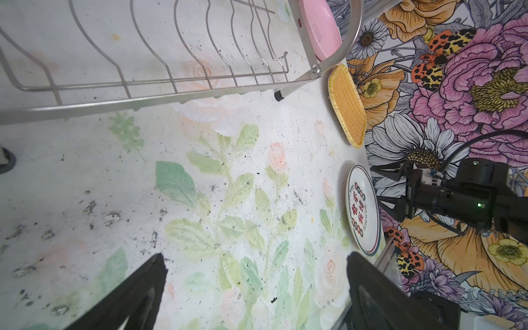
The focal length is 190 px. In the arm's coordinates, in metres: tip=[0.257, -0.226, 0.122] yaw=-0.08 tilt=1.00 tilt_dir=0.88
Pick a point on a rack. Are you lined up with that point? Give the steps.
Rack: at (72, 68)
Where the gripper would land if lowered straight down: (175, 246)
Error right in the picture ≈ -0.096 m
Error up in the picture ≈ 0.129 m
Picture right, in the arm's axes = (cos(yaw), sin(yaw)) = (cos(-0.08), sin(-0.08)) = (0.997, -0.080)
Picture up, in the arm's axes = (-sin(yaw), cos(yaw)) = (0.080, 0.997)
Move = error right × picture right + error up × picture up = -0.096 × (0.997, -0.080) + 0.129 × (0.080, 0.997) = (-0.085, 0.136) m
Target = tip + move = (0.257, -0.226) + (-0.085, 0.136) = (0.172, -0.090) m
Length of the move = √((-0.085)² + 0.136²) = 0.160 m
Lined up (within 0.02 m)? 0.160 ≥ 0.02, so no
